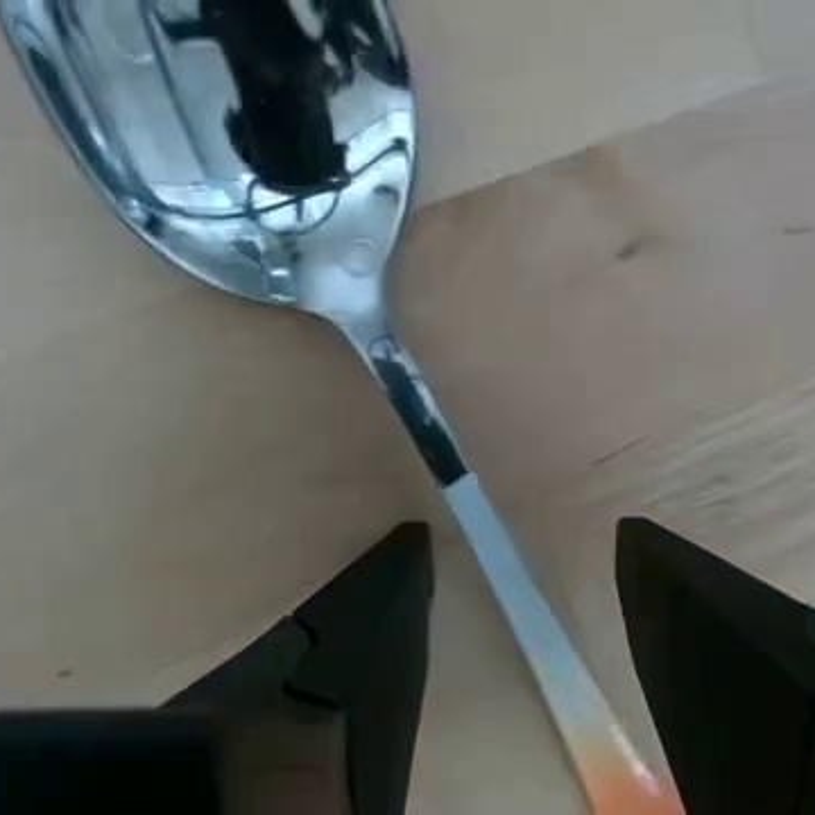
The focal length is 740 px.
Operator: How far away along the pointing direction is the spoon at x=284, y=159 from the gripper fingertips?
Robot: In the pointing direction, the distance still to close between the jaws and the spoon at x=284, y=159 is 1.1 centimeters.
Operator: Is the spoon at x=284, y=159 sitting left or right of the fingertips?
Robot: The spoon at x=284, y=159 is positioned to the gripper's left.
